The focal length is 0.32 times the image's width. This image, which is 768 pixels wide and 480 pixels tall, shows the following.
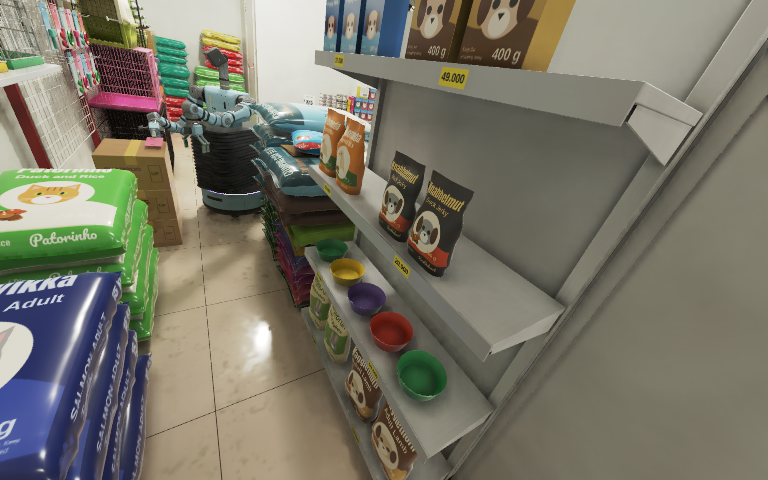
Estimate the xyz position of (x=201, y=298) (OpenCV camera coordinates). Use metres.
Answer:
(-1.006, 0.322, 1.505)

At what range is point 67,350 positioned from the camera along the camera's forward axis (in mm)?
639

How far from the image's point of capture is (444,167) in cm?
82.7

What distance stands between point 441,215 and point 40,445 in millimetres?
847

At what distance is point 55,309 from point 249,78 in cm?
482.4

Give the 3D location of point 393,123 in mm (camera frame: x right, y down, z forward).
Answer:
(35, -431, 1011)

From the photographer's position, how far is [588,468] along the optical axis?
0.604 meters

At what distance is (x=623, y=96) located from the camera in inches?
10.39

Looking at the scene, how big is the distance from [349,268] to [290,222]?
383mm

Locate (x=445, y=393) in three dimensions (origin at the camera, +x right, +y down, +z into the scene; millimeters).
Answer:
(171, 427, 759)

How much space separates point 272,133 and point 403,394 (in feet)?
4.859

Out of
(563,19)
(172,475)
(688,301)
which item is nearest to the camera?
(563,19)

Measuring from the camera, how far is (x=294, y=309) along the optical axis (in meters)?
1.563

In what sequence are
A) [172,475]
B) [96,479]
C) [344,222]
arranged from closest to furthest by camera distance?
[96,479]
[172,475]
[344,222]

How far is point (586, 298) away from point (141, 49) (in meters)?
3.553

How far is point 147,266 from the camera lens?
1328 millimetres

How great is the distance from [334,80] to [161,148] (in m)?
3.473

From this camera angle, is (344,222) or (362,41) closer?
(362,41)

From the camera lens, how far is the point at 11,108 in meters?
1.336

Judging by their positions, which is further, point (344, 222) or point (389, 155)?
point (344, 222)

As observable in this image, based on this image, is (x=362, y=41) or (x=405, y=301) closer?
(x=362, y=41)

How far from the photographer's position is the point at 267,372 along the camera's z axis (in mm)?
1223

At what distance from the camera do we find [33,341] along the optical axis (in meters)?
0.632
